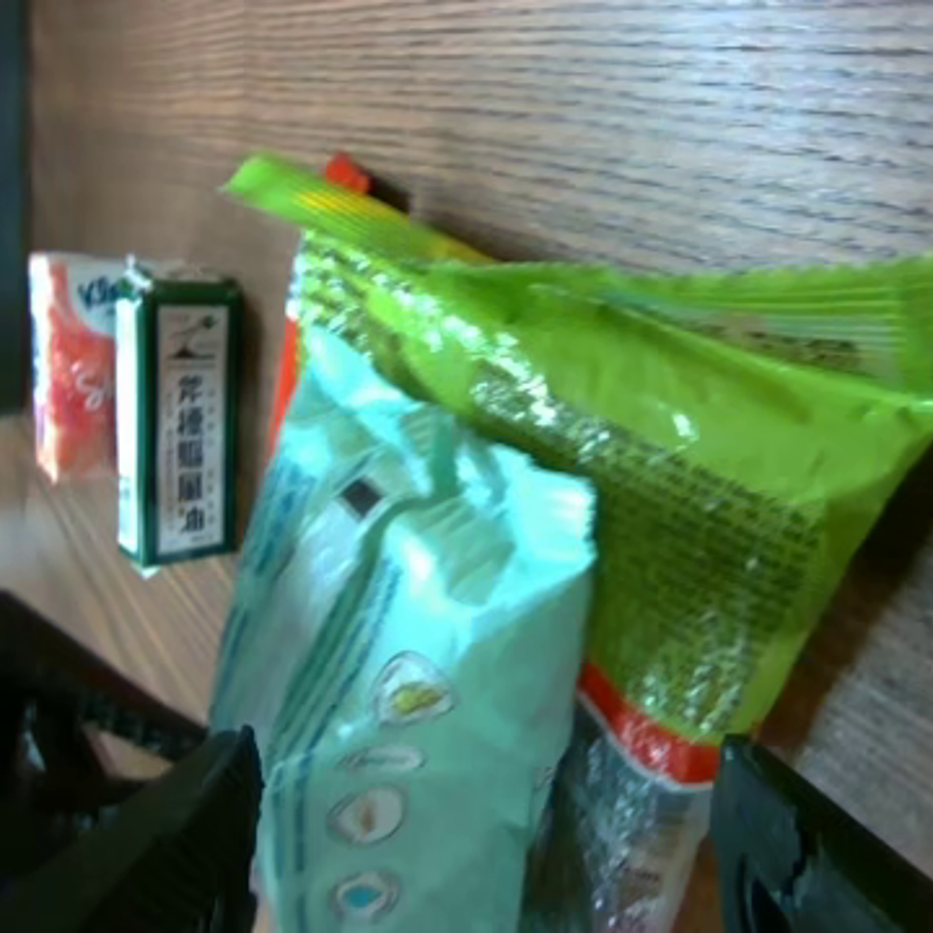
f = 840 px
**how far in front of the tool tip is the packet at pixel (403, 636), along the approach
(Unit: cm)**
approx. 2 cm

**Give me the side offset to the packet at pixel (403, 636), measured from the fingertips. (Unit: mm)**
11 mm left

